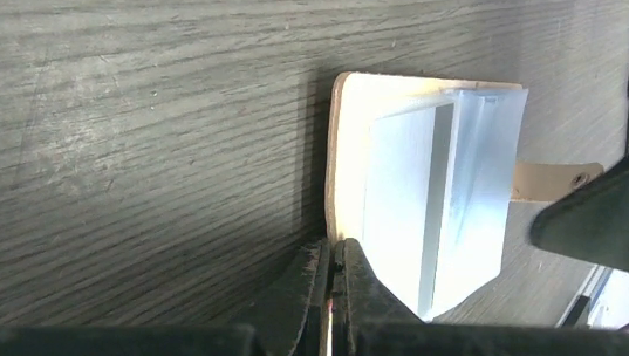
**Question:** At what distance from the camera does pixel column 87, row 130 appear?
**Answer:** That's 8 centimeters.

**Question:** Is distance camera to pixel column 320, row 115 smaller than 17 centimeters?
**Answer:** yep

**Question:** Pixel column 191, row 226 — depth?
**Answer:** Approximately 10 centimeters.

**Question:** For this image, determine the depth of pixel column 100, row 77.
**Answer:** Roughly 8 centimeters.

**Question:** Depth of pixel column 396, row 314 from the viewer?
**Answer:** About 9 centimeters.

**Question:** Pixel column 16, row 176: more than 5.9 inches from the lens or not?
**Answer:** nope

